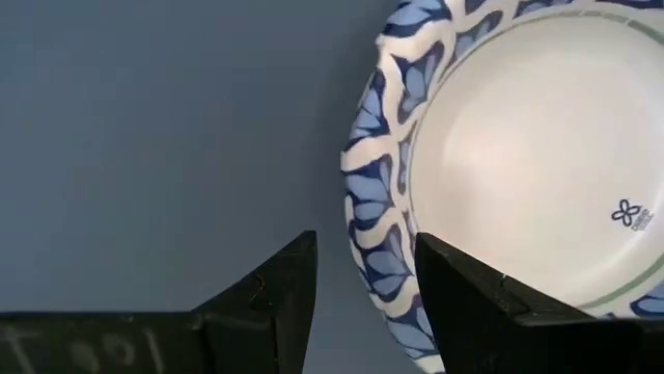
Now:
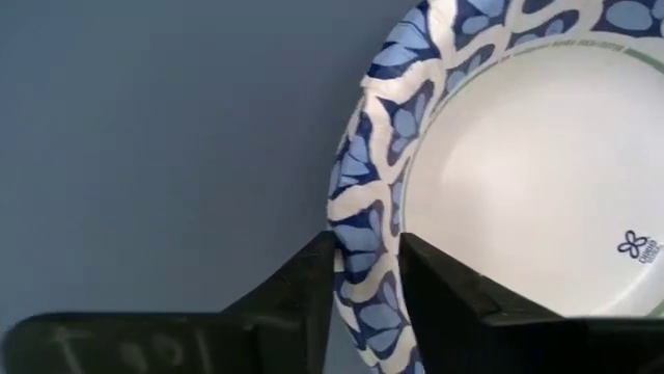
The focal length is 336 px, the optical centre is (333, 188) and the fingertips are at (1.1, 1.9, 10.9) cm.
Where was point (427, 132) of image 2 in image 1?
[435, 97]
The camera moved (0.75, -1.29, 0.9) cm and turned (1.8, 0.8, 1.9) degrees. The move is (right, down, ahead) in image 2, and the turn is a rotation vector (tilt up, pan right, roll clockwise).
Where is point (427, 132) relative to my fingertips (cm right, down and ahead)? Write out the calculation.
In image 1: (435, 97)
Lens distortion: small
Corrected for the turn = (435, 97) rotated by (-1.8, -0.8, -1.9) degrees = (426, 105)
Shift in y = 105 - 132 = -27 px
Pixels from centre = 105 - 188 = -83 px
Depth = (focal length · move down - pixels from centre · move ahead) / shift = (336 · (-1.29) - (-83) · 0.9) / (-27) = (-433.44 - (-74.7)) / (-27) = -358.74 / (-27) = 13.3 cm
Right of the camera = (x - centre x) · depth / focal length = (427 - 333) · 13.3 / 336 = 3.7 cm
Down from the camera = (y - centre y) · depth / focal length = (132 - 188) · 13.3 / 336 = -2.2 cm
Offset = (right, down, depth) - fingertips = (3.7, -2.2, 13.3) - (1.1, 1.9, 10.9) = (2.6, -4.1, 2.4) cm
If I closed now, would that point be between the fingertips? no
